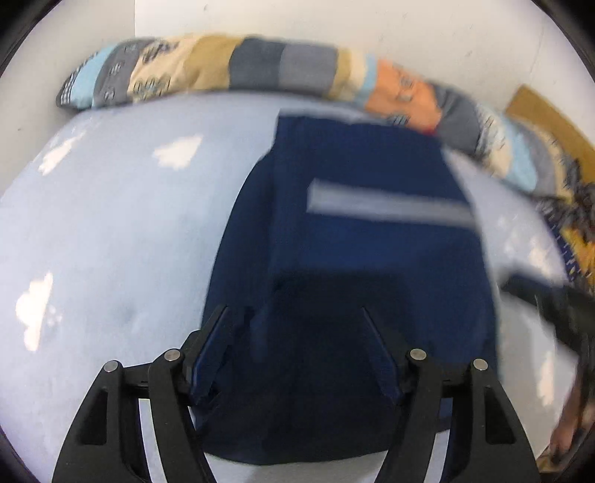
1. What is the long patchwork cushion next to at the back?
A white wall
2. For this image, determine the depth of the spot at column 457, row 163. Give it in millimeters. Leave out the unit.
397
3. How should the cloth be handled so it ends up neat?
Grip it by its edges, lift it gently and smooth out the creases as you fold it.
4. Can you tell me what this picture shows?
A pair of black gripper jaws is reaching toward a dark blue piece of fabric with a pale stripe, lying on a light blue surface with white cloud shapes and a patchwork bolster along the far edge.
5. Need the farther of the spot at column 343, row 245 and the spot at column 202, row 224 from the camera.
spot at column 202, row 224
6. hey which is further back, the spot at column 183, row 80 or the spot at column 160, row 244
spot at column 183, row 80
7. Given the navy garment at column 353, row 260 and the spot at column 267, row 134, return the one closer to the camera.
navy garment at column 353, row 260
